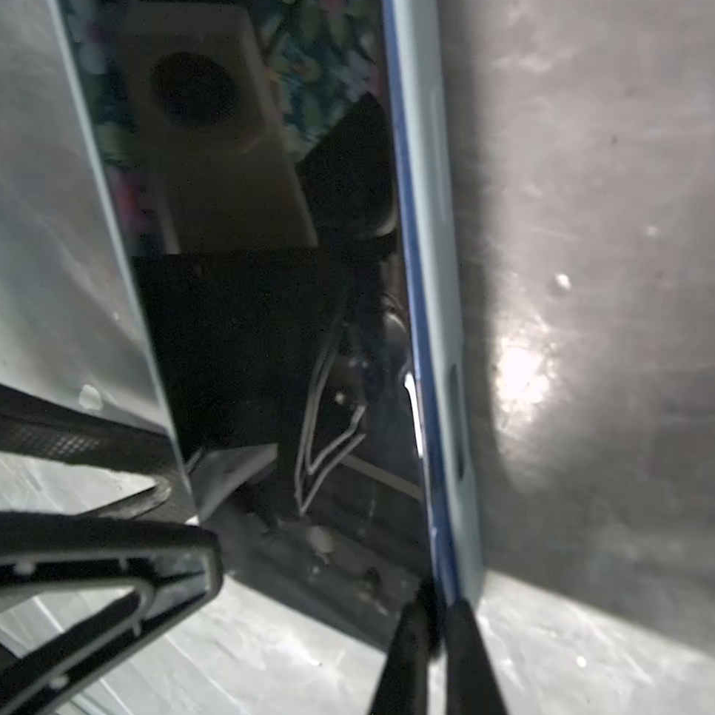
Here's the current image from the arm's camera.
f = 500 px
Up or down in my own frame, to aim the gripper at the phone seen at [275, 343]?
up
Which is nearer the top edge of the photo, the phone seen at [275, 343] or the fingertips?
the phone seen at [275, 343]
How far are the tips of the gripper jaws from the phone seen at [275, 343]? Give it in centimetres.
5.9
